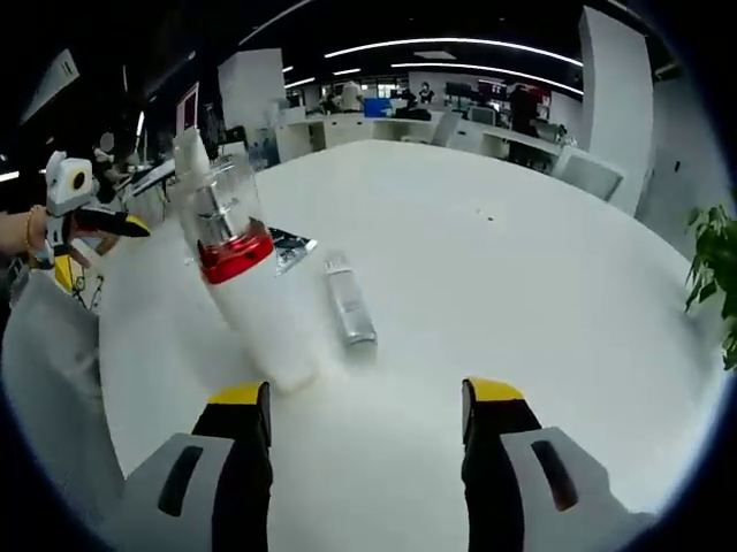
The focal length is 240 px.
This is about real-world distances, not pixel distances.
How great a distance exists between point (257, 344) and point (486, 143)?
7.917 ft

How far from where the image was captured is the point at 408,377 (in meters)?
0.18

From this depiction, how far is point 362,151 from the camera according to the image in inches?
32.24

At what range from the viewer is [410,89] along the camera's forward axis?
14.001ft

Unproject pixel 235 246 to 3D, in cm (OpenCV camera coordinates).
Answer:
(-5.7, -1.3, 9.6)

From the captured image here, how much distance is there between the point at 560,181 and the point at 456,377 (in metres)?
0.88

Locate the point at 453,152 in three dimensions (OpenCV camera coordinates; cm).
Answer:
(33.4, -47.4, 79.9)

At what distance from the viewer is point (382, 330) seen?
21.7 centimetres

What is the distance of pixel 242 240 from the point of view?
98 mm

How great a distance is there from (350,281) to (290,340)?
9.8cm

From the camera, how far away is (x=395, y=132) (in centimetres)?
235.4

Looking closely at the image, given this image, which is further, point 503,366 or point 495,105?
point 495,105

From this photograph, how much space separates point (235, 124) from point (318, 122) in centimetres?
181.4

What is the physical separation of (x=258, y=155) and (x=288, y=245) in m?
4.24

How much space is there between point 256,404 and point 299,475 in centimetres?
9.4

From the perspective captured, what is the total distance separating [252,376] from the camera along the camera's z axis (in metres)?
0.18

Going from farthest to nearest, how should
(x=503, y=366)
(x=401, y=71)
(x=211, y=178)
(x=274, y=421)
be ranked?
(x=401, y=71) → (x=503, y=366) → (x=274, y=421) → (x=211, y=178)

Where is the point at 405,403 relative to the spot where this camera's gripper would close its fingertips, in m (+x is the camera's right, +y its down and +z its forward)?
(0.019, 0.039, 0.035)

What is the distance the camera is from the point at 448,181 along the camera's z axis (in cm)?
51.8

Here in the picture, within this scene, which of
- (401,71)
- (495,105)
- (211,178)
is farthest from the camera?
(401,71)

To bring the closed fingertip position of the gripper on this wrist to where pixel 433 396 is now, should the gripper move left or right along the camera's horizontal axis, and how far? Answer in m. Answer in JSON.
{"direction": "right", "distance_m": 0.041}

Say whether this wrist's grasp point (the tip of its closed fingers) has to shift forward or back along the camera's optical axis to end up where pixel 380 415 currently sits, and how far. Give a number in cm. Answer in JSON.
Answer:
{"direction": "forward", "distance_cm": 2.9}

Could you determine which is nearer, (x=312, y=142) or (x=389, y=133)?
(x=389, y=133)

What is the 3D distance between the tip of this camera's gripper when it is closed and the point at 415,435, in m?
0.06

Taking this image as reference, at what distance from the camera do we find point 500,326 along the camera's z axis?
0.681ft

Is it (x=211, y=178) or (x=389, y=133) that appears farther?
(x=389, y=133)

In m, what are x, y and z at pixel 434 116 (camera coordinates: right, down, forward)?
(0.720, -1.662, 2.060)
